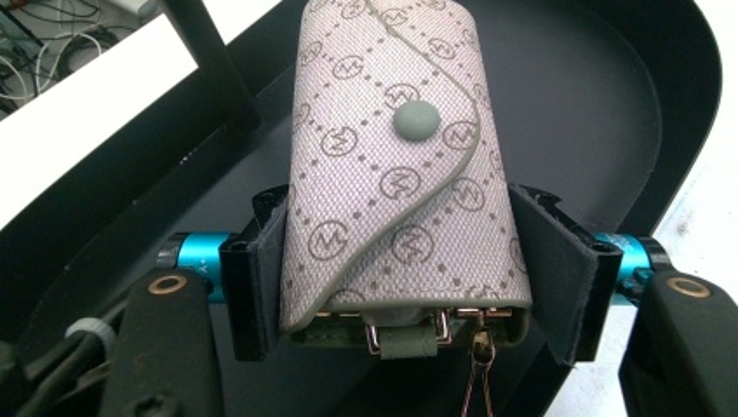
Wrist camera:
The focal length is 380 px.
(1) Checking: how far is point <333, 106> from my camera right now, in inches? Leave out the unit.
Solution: 3.2
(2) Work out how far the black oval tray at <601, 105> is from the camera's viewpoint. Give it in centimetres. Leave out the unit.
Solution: 15.0
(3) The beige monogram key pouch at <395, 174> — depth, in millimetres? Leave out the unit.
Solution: 72
